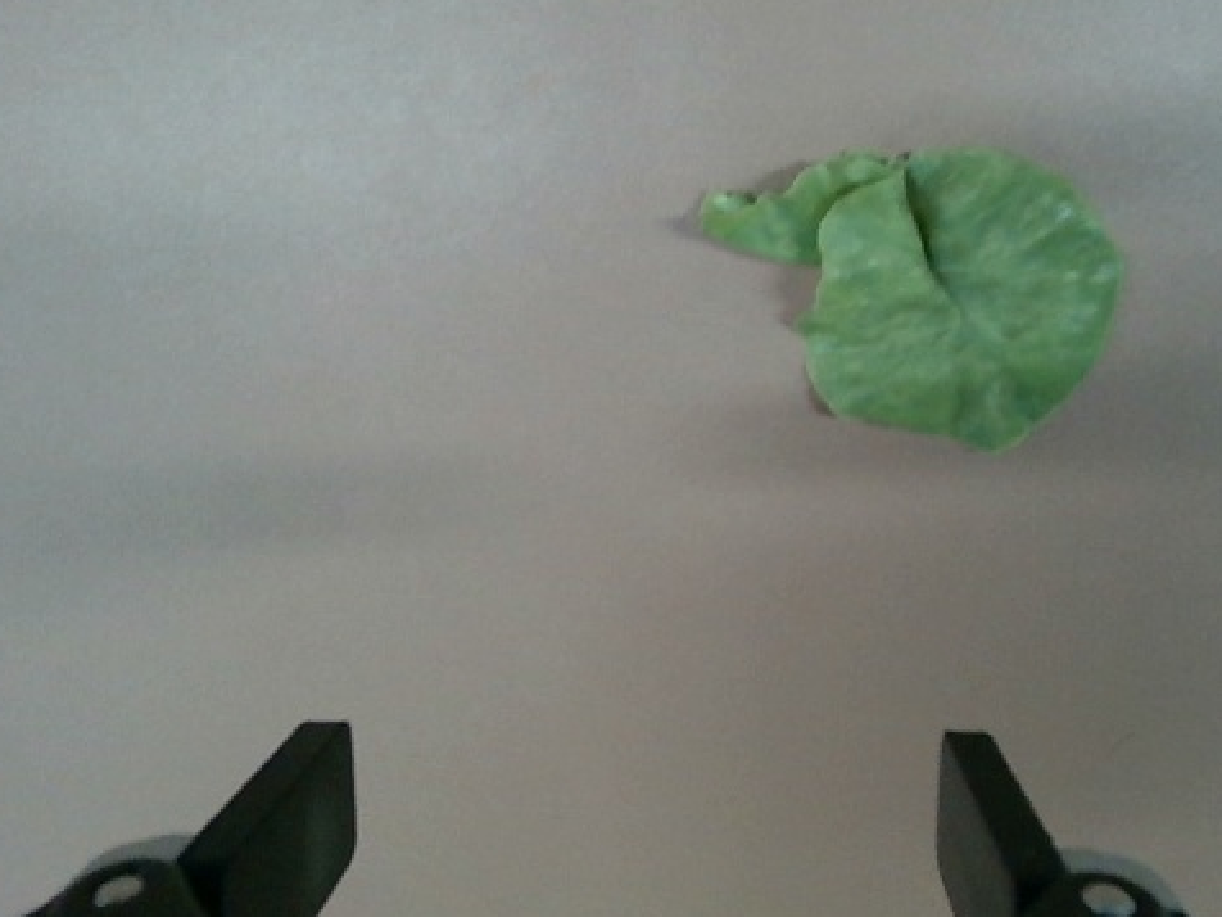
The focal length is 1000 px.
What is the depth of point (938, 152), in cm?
34.0
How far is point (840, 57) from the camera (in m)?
0.334
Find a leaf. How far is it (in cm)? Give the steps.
Location: (969, 288)
Endpoints: (822, 260), (1107, 328)
Size in the image = √((1107 − 822)² + (328 − 260)²) = 293 px
Physical size ≈ 10.6 cm
Depth = focal length × physical size / size in the image = 1000 × 10.6 / 293 = 36.2 cm
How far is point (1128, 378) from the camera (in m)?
0.361
